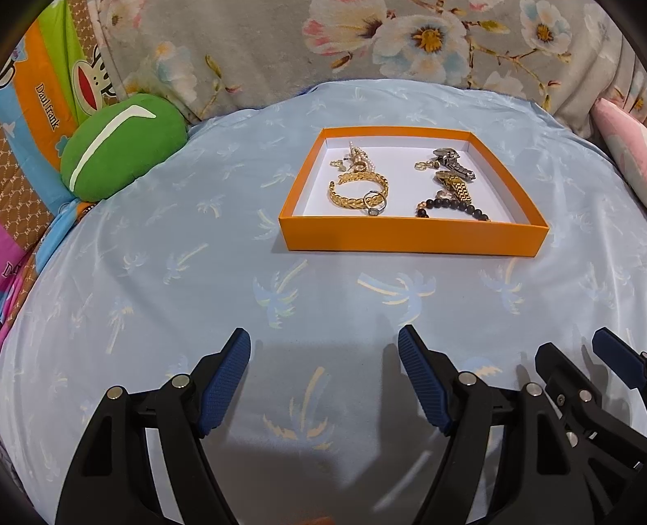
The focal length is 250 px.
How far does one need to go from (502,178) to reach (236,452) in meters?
0.311

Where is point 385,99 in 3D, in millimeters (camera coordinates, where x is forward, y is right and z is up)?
(393, 117, 308)

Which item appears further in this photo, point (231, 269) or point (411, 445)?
point (231, 269)

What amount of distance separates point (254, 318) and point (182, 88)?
62.0 cm

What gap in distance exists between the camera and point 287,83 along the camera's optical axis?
1.527ft

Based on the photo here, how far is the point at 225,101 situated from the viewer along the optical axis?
0.487 meters

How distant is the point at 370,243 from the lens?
17.4 centimetres

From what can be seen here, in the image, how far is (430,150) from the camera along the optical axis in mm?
290

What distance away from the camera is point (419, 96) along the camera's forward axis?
15.05 inches

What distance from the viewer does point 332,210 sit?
22.2 centimetres

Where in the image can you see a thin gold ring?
(376, 199)

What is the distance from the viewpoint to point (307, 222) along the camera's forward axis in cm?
17.0

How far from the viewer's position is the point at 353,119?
39.0cm

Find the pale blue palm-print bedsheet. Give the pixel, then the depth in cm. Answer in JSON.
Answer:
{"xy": [200, 283], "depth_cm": 18.2}

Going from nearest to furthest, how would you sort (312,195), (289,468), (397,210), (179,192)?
(289,468) → (397,210) → (312,195) → (179,192)

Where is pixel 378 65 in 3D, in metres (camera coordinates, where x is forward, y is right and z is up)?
(0.414, 0.119, 0.427)

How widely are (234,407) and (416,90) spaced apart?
557 millimetres

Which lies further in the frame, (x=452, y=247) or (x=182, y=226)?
(x=182, y=226)

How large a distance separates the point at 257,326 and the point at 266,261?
0.183 feet
